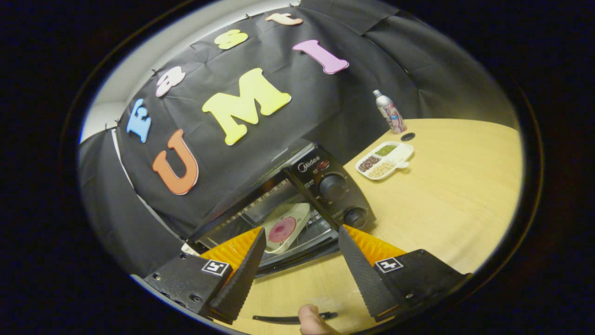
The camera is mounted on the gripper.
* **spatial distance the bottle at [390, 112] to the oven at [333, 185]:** 43.9 cm
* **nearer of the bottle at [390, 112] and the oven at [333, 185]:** The oven
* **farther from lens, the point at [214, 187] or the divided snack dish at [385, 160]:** The point at [214, 187]
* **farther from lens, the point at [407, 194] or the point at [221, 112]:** The point at [221, 112]
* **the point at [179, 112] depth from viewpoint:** 53.5 cm
